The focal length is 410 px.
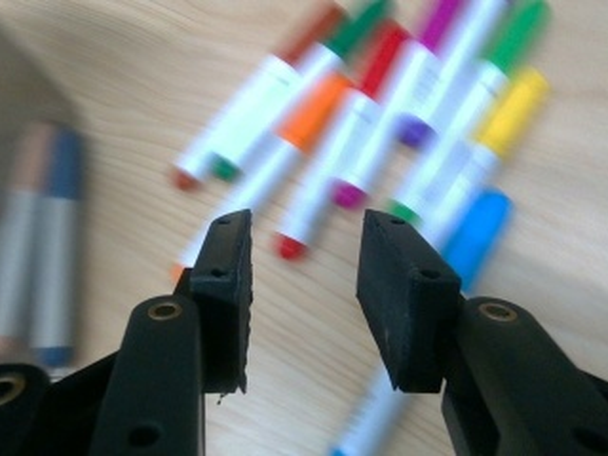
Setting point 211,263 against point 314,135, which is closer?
point 211,263

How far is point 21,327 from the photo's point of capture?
207mm

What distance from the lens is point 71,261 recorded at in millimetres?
217

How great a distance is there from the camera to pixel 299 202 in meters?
0.200

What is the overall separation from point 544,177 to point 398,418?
0.414 ft

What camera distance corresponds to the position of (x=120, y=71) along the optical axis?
261 mm

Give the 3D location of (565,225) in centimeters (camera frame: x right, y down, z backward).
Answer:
(11.3, -0.1, -19.1)

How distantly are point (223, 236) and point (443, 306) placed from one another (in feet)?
0.153

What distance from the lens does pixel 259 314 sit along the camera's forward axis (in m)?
0.200

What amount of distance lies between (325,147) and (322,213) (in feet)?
0.108

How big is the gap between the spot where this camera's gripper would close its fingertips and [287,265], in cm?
9.4

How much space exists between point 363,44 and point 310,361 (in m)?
0.169

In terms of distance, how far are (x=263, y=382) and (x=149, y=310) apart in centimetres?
13.4

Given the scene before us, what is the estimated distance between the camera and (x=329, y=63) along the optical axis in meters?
0.220

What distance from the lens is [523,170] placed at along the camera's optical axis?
0.201 metres

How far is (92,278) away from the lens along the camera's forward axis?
8.67 inches

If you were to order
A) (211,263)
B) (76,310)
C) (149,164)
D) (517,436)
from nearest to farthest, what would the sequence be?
(517,436)
(211,263)
(76,310)
(149,164)

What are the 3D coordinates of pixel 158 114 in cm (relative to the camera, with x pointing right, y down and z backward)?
(-8.9, -6.9, -24.5)

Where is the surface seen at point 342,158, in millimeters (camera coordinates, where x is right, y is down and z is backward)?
(18, -34, -203)

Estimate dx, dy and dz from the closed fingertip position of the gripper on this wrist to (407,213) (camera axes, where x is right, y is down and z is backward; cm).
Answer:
(4.8, -1.3, -7.7)

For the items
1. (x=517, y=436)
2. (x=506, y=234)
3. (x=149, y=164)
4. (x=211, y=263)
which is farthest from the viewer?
(x=149, y=164)

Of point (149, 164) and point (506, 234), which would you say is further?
point (149, 164)

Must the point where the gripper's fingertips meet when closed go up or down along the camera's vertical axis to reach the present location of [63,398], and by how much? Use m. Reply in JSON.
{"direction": "down", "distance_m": 0.019}

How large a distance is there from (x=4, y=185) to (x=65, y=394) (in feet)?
0.833

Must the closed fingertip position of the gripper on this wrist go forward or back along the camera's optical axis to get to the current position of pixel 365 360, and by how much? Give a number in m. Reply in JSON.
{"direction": "forward", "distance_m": 0.074}

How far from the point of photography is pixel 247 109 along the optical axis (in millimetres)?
219
